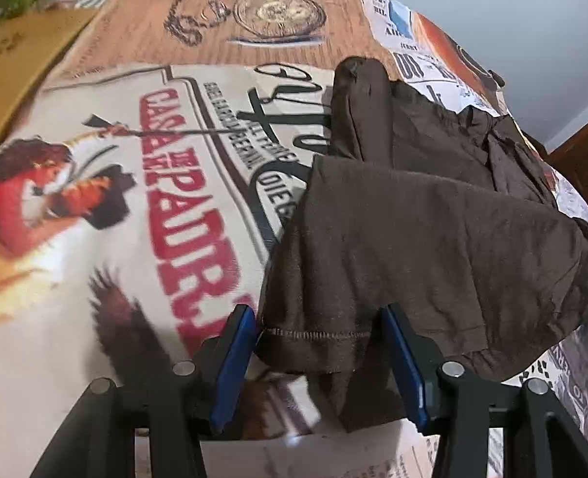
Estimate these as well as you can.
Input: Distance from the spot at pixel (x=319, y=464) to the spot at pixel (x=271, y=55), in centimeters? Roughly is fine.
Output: about 36 cm
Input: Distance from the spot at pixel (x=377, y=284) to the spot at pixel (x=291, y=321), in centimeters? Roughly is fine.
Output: about 4 cm
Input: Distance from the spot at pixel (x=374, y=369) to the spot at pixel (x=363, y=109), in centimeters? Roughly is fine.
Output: about 15 cm
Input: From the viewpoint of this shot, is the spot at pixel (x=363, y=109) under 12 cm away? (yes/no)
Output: no
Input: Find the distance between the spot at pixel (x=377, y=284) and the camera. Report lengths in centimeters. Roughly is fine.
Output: about 12 cm
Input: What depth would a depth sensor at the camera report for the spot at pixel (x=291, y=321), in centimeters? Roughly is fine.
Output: about 12 cm
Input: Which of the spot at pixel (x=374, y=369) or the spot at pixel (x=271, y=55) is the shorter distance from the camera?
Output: the spot at pixel (x=374, y=369)
